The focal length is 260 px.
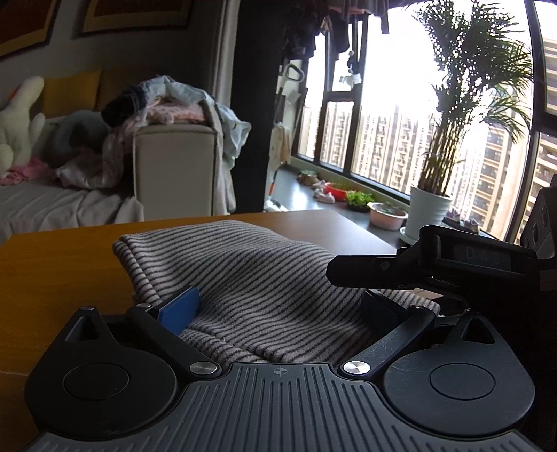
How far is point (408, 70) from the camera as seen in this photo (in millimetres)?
1903

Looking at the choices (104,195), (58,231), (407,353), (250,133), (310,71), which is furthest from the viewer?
(310,71)

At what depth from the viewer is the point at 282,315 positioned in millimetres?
136

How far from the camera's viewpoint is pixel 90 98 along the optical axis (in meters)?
0.97

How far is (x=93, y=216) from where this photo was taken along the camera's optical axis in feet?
1.94

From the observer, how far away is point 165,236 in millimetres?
151

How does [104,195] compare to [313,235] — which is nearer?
[313,235]

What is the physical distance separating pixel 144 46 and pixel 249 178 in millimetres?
1014

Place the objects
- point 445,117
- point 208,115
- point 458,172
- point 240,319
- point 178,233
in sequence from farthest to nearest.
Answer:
1. point 458,172
2. point 445,117
3. point 208,115
4. point 178,233
5. point 240,319

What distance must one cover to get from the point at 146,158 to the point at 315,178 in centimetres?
258.5

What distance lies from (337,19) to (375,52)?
0.60 m

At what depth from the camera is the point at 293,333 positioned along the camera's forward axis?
0.403 feet

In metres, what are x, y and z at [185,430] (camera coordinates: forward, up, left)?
(0.039, -0.041, 0.019)

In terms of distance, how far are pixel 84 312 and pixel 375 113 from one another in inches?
113.90

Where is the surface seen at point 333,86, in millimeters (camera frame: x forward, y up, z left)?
(2967, 1858, -715)

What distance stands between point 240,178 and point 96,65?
1.11 metres

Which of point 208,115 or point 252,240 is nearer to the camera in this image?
point 252,240

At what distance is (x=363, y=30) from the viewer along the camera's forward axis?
2.25 metres

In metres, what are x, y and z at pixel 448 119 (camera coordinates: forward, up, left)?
(1.374, 0.747, -1.158)

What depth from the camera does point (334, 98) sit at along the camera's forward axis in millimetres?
2999

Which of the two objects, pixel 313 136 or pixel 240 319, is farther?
pixel 313 136

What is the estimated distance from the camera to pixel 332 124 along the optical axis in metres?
3.13

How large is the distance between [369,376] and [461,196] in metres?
2.10
